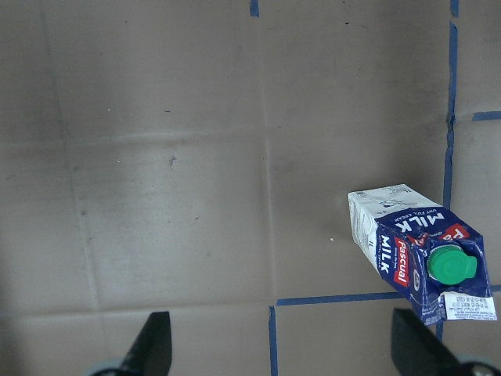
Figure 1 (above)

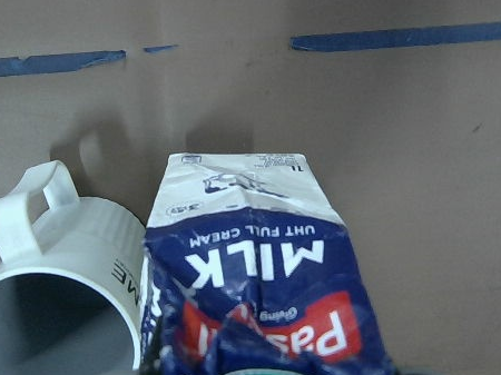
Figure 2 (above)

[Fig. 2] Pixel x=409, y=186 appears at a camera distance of 13 inches.
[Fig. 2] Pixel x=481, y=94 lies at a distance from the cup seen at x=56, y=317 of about 11 inches.
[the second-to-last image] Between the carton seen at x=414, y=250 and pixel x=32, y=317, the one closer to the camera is the carton seen at x=414, y=250.
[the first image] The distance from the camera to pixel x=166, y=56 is 17 inches.
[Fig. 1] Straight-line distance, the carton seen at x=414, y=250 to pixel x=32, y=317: 20 inches.
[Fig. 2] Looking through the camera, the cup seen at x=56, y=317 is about 12 inches away.
